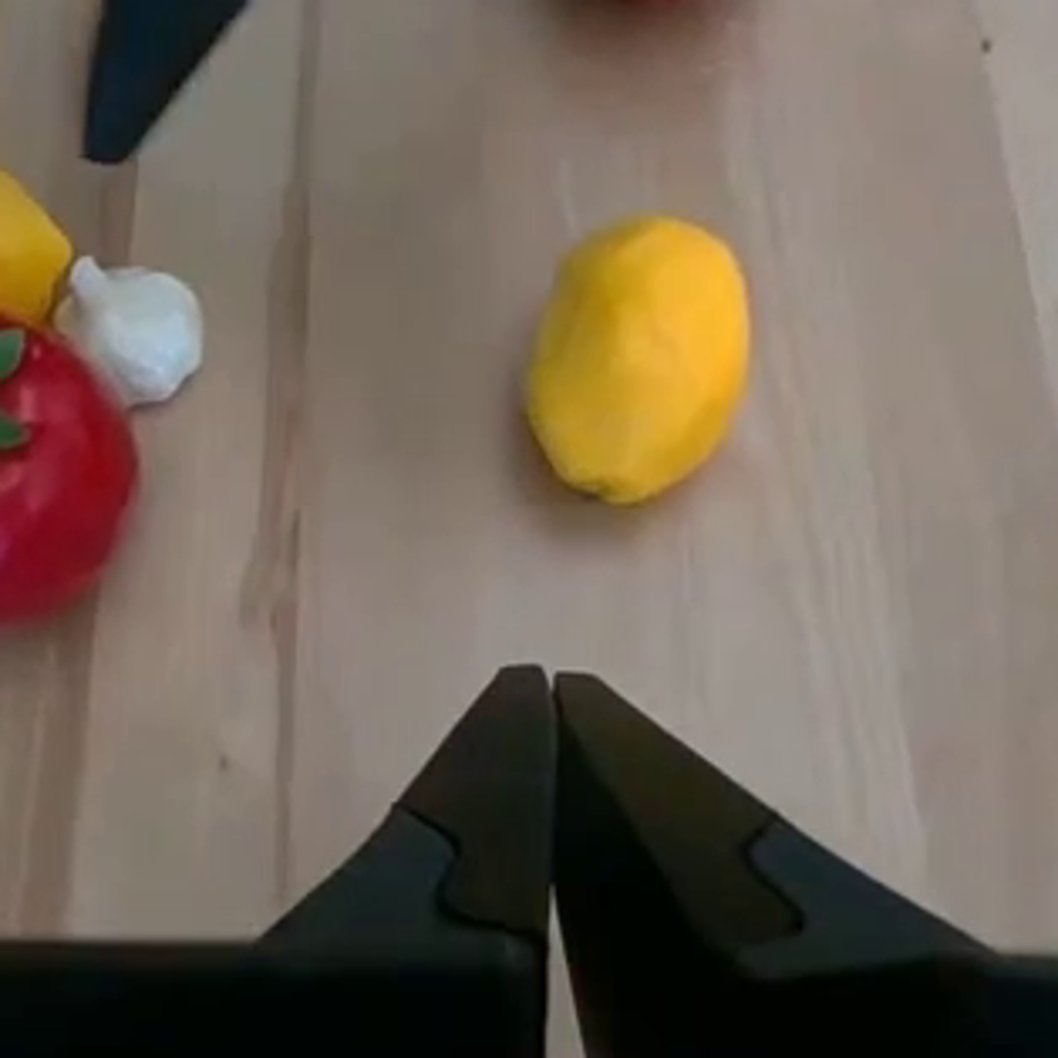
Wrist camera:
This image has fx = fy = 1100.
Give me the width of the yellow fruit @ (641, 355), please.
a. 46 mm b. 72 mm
a.

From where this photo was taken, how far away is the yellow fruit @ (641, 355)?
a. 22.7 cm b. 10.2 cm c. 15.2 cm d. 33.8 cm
a.

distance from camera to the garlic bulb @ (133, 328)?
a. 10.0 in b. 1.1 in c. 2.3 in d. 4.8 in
a.

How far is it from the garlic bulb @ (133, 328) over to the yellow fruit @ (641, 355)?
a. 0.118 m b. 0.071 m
a.

